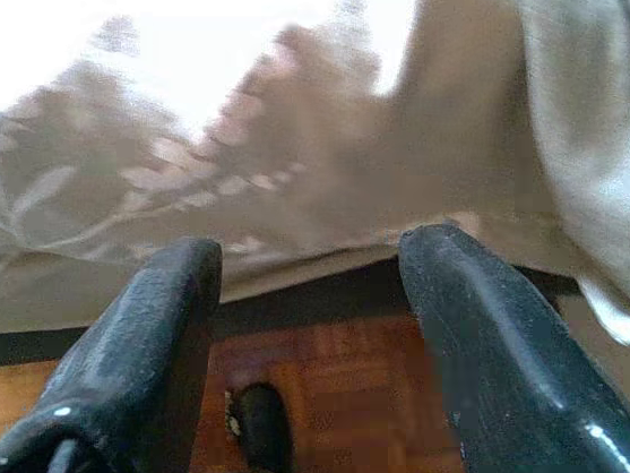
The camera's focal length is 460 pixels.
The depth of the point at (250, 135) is 17.1 cm.
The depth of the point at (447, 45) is 14.8 cm.
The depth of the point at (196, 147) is 17.2 cm.
